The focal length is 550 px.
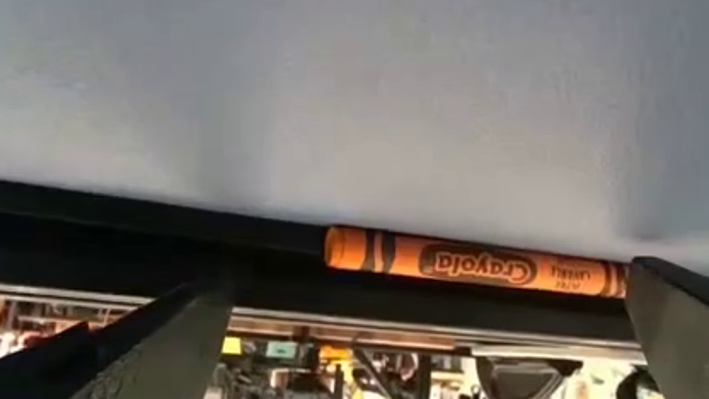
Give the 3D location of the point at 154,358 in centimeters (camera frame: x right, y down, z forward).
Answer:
(-2.8, 2.2, 7.8)

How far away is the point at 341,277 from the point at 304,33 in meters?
0.078

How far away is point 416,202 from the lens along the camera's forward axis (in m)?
0.099

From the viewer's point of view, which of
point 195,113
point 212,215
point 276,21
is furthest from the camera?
point 212,215

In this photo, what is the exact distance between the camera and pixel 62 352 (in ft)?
0.222

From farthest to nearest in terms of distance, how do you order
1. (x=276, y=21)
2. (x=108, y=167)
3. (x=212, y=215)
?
(x=212, y=215)
(x=108, y=167)
(x=276, y=21)

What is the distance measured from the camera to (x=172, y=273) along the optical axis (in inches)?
4.34

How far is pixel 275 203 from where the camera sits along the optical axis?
106 mm

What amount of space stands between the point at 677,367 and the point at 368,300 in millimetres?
61

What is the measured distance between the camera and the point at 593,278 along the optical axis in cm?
12.4

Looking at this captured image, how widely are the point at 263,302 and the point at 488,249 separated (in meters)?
0.050

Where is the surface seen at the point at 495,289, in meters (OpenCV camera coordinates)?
(0.034, 0.022, 0.134)

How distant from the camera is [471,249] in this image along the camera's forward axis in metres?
0.120

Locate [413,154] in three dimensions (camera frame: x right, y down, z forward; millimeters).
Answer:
(8, -6, 78)

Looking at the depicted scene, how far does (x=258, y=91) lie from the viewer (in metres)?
0.063

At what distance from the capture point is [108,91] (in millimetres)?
67

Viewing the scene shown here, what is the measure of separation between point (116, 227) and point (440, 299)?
0.072 m

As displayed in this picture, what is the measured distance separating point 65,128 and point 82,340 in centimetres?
3.0

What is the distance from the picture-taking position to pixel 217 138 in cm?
7.9

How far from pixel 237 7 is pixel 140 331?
0.047 m

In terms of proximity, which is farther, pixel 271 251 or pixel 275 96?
pixel 271 251

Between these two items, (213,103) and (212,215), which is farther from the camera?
(212,215)

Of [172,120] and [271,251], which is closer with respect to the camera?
[172,120]
